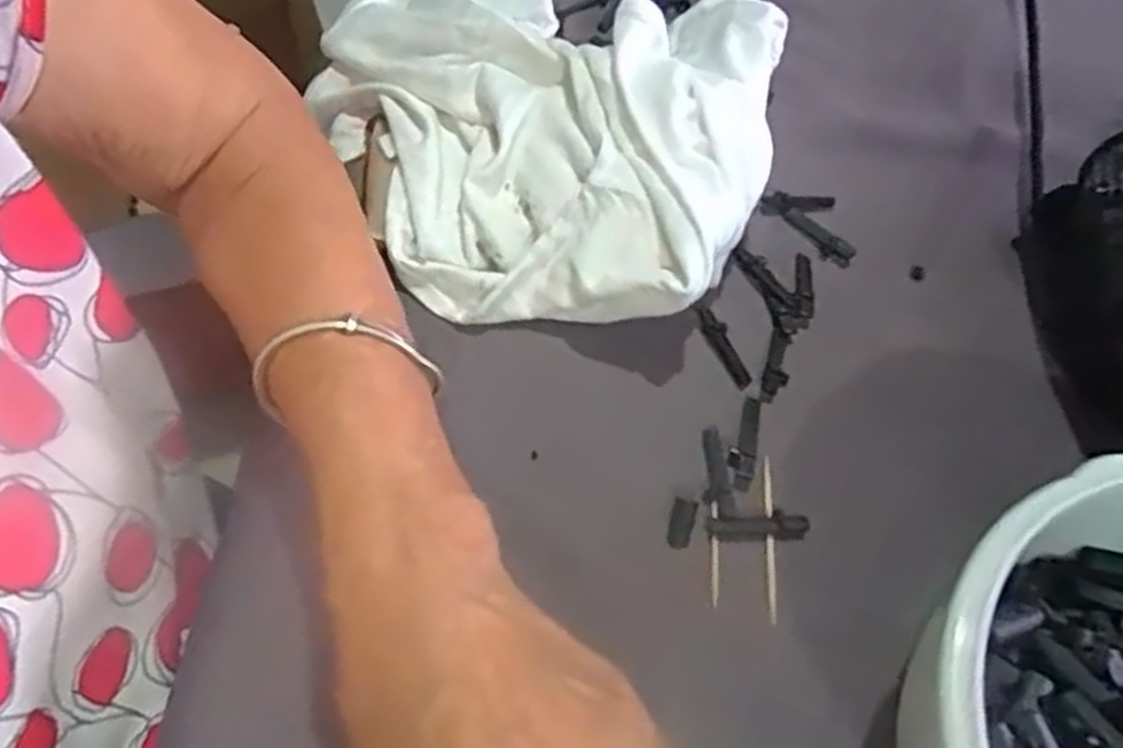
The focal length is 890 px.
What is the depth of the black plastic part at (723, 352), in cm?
36.2
